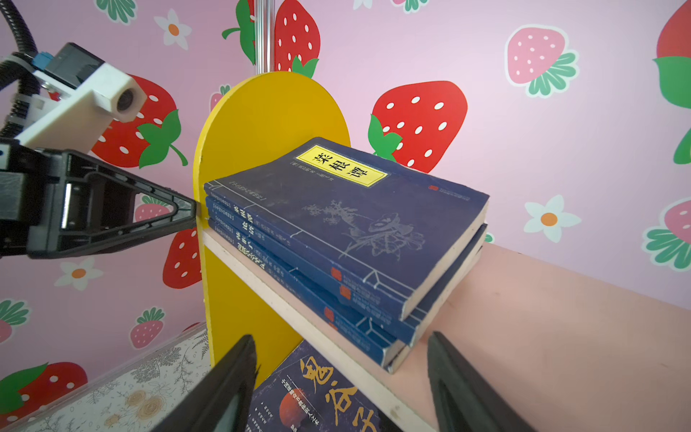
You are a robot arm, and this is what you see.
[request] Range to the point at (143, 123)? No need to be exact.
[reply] 48 centimeters
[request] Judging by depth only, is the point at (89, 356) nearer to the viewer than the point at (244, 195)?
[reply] no
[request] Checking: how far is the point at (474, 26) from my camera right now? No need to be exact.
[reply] 37 centimeters
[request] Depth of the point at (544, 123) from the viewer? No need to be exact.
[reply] 34 centimeters
